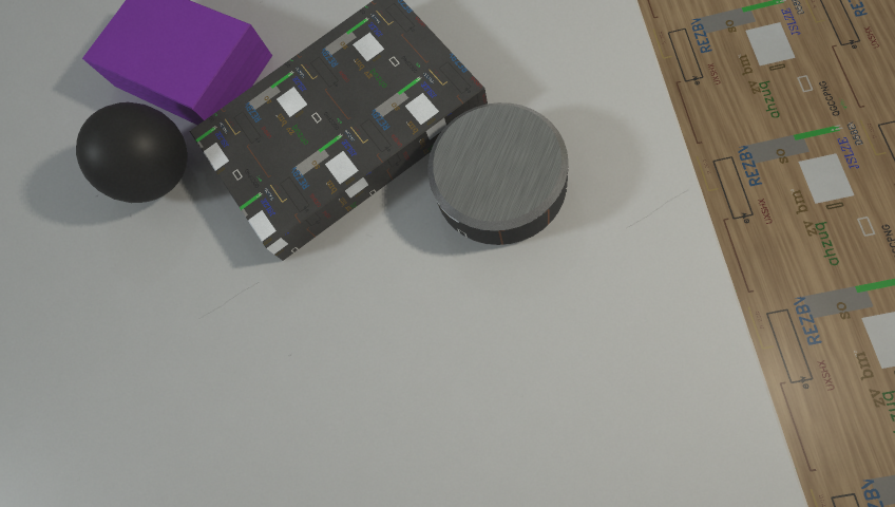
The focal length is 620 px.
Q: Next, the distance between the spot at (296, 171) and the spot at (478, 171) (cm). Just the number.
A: 12.0
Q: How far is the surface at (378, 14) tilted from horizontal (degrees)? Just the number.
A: 0
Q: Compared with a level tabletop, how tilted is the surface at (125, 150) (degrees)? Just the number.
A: 37
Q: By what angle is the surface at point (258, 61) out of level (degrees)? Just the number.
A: 90
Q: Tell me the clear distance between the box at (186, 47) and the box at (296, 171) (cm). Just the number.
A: 0.4
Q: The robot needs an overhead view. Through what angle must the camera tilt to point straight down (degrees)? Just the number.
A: 20
